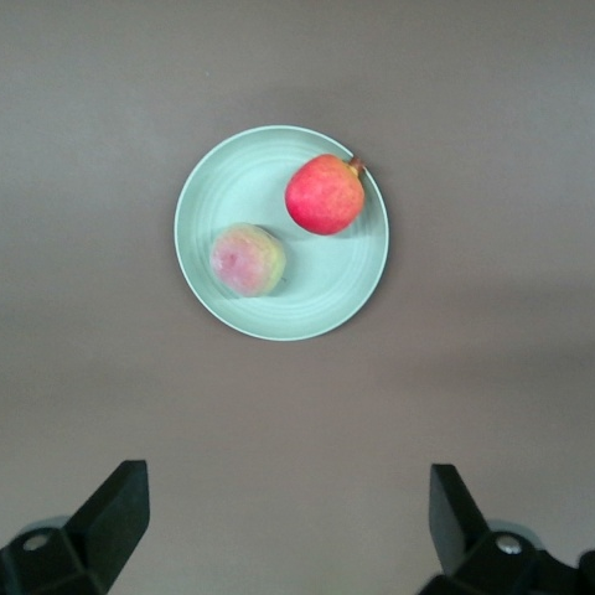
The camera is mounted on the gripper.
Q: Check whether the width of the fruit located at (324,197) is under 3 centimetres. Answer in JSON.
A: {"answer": false}
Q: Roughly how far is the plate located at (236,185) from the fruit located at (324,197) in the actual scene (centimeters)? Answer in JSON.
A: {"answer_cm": 12.1}
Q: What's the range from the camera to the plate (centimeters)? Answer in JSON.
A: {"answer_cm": 51.7}
